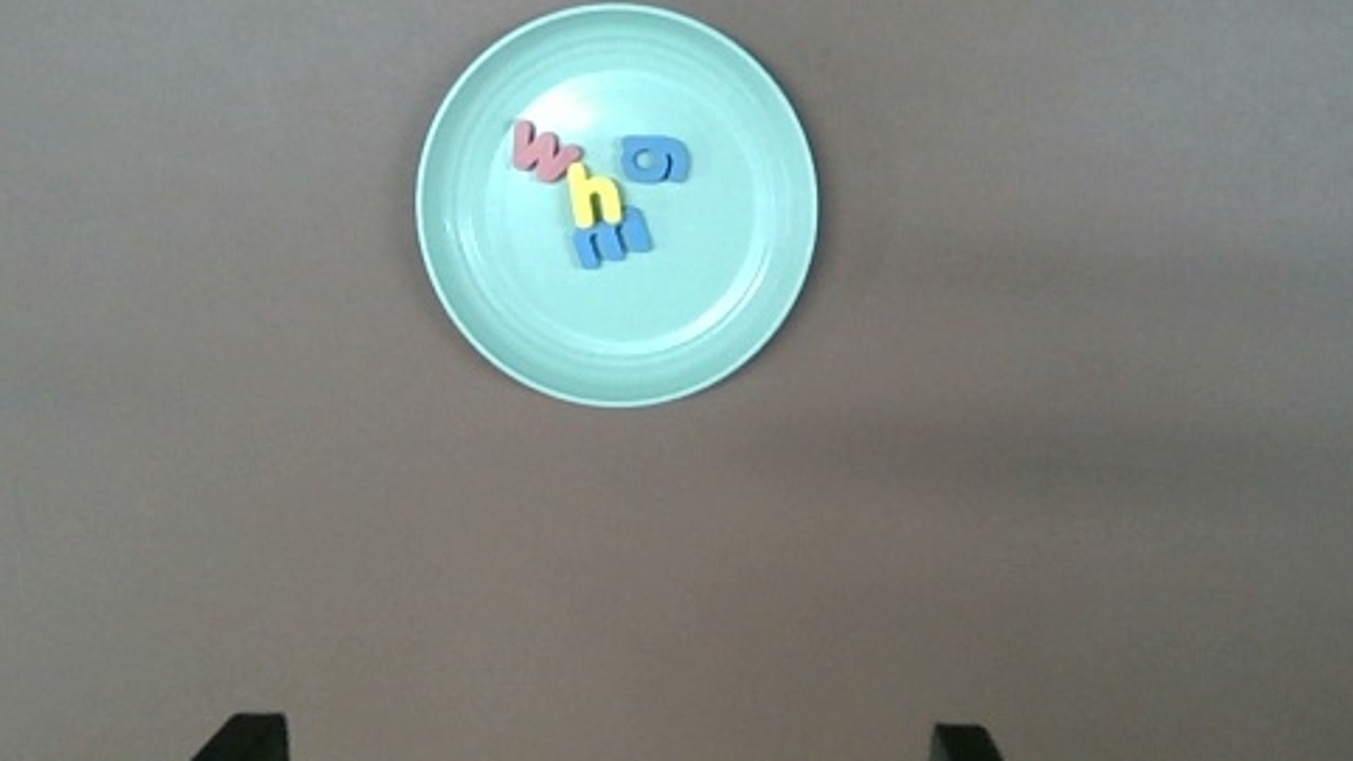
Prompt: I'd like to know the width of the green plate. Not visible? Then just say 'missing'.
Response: 200 mm

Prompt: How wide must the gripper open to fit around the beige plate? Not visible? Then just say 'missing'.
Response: missing

